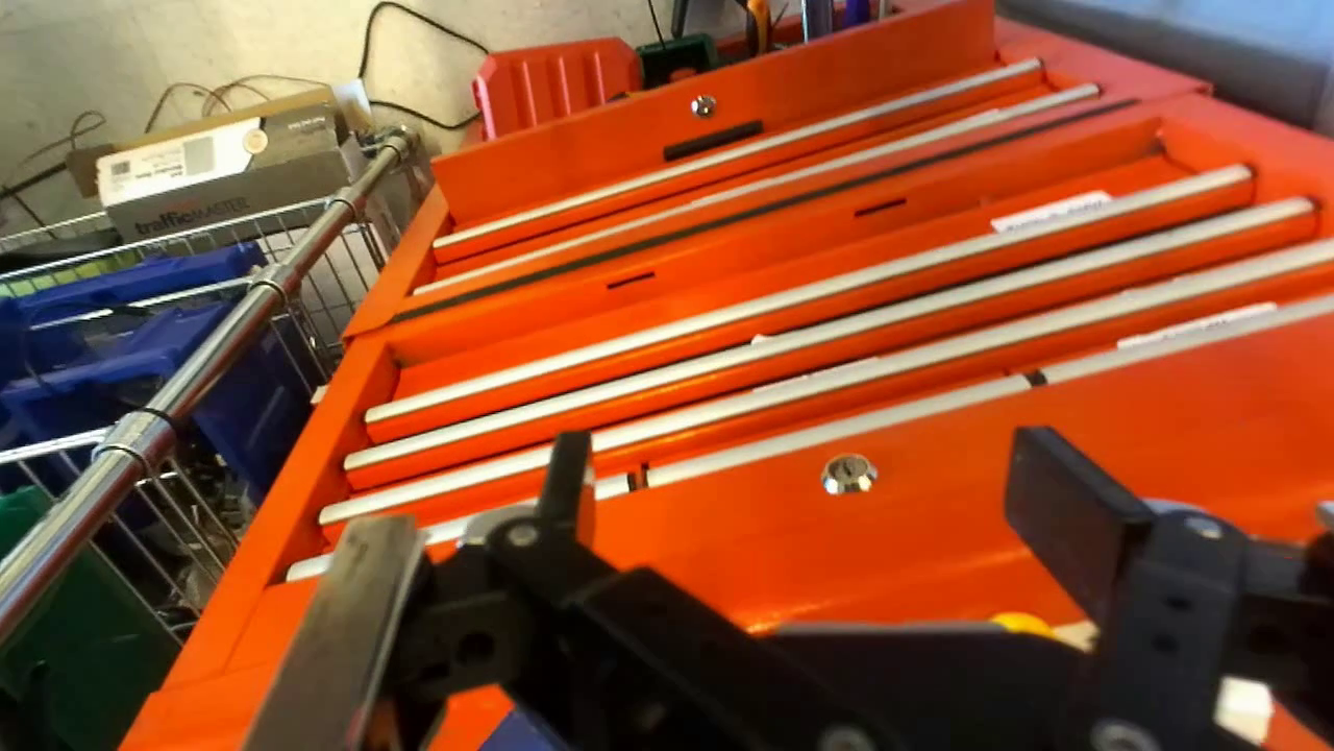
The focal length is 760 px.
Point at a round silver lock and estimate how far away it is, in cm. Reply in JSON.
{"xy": [849, 474], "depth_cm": 30.8}
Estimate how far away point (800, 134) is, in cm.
65.7
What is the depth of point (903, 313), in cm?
41.6
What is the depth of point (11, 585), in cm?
38.2
